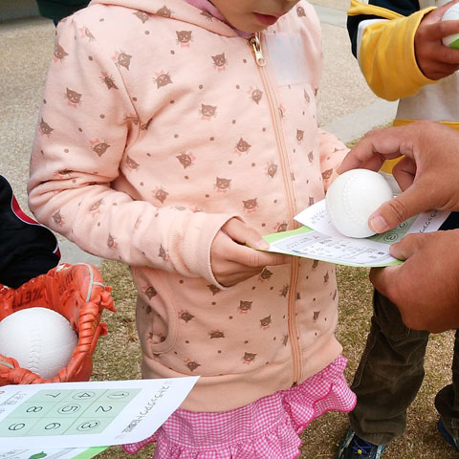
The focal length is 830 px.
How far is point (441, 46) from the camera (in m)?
0.957
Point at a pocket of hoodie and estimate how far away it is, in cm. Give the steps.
Position in the image: (158, 311)
Endpoints: (148, 269), (165, 352)
Apparent size = √((165 - 148)² + (352 - 269)²) = 85 px
Actual size ≈ 9.5 cm
Distance = focal length · actual size / apparent size = 830 · 9.5 / 85 = 92.8 cm
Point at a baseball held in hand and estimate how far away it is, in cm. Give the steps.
Position in the image: (356, 201)
Endpoints: (338, 230), (373, 171)
Apparent size = √((373 - 338)² + (230 - 171)²) = 69 px
Actual size ≈ 7.4 cm
Distance = focal length · actual size / apparent size = 830 · 7.4 / 69 = 89.0 cm
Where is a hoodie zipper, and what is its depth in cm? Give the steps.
Position in the image: (291, 202)
Endpoints: (259, 32), (299, 380)
Apparent size = √((299 - 259)² + (380 - 32)²) = 350 px
Actual size ≈ 38.7 cm
Distance = focal length · actual size / apparent size = 830 · 38.7 / 350 = 91.8 cm
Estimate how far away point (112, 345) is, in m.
1.429
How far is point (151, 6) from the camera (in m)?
0.839
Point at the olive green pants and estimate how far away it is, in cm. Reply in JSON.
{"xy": [406, 374], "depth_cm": 122.3}
